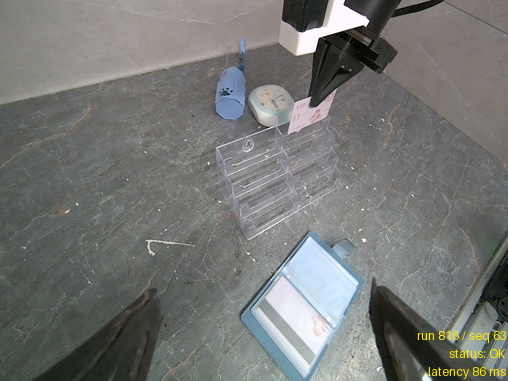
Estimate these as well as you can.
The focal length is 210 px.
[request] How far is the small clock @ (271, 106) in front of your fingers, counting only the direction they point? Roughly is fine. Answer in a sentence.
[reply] The forward distance from the fingertips along the tool axis to the small clock @ (271, 106) is 419 mm.
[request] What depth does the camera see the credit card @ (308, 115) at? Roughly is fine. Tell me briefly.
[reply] The scene depth at the credit card @ (308, 115) is 327 mm.
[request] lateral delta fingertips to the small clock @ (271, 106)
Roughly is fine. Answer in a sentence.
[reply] The lateral shift required before the jaws line up with the small clock @ (271, 106) is 16 mm to the right.
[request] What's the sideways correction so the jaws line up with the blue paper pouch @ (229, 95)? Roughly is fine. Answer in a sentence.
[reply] To be in line with the blue paper pouch @ (229, 95), the fingertips should slide 67 mm to the left.
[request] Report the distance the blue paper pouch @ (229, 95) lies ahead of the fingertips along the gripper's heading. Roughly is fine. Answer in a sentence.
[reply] The forward offset of the blue paper pouch @ (229, 95) from the gripper's fingertips along the tool axis is 376 mm.
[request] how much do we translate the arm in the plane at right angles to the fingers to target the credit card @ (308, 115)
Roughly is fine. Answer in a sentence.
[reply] Relative to where the gripper currently aims, the credit card @ (308, 115) lies 68 mm to the right and 25 mm up.
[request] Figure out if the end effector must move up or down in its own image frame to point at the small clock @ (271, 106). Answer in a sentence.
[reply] Going by the hand-eye camera, the hand must shift toward the small clock @ (271, 106) up.
